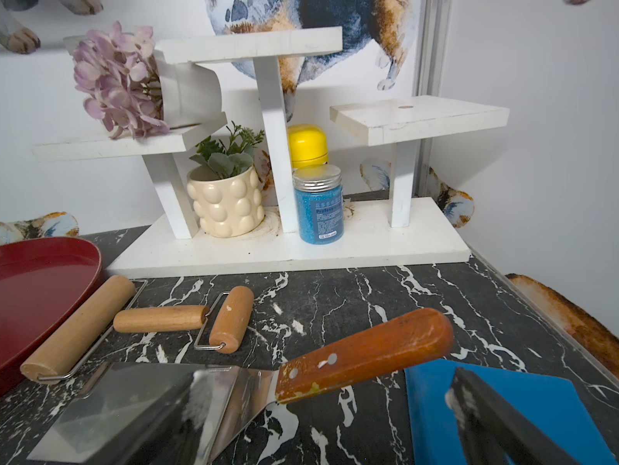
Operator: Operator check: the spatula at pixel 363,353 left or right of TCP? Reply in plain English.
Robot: Relative to the end effector, the spatula at pixel 363,353 falls on the right.
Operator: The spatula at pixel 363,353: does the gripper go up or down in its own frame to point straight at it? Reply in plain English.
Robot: In the tool frame, pointing straight at the spatula at pixel 363,353 requires the gripper to move down.
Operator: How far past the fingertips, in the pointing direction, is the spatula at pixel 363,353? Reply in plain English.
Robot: To be level with the spatula at pixel 363,353, the gripper must still advance 4.3 cm.
